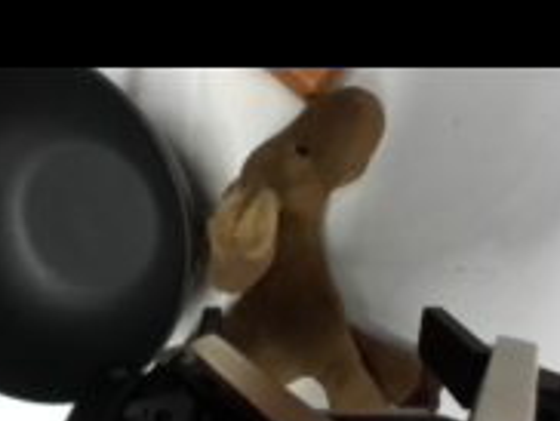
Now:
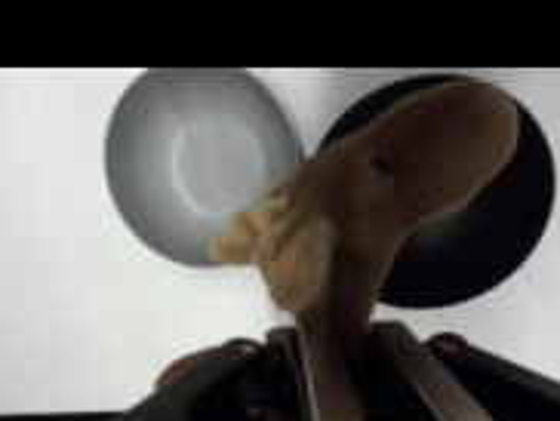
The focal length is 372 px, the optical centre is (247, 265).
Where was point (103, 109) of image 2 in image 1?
out of view
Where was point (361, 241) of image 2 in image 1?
moved
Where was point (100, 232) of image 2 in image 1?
out of view
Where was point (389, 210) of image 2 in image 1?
moved
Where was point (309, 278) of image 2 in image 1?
moved
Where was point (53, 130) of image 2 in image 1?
out of view
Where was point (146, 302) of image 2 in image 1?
out of view
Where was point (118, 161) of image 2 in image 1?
out of view
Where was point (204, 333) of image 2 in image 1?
out of view
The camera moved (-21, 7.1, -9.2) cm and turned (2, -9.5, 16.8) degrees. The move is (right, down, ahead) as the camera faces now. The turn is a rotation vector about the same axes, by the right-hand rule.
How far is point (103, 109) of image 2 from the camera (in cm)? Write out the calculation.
In image 1: out of view, so can't triangulate
Estimated depth ≈ 37.9 cm
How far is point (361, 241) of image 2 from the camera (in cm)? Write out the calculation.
In image 1: it moved, so can't triangulate
Estimated depth ≈ 11.5 cm
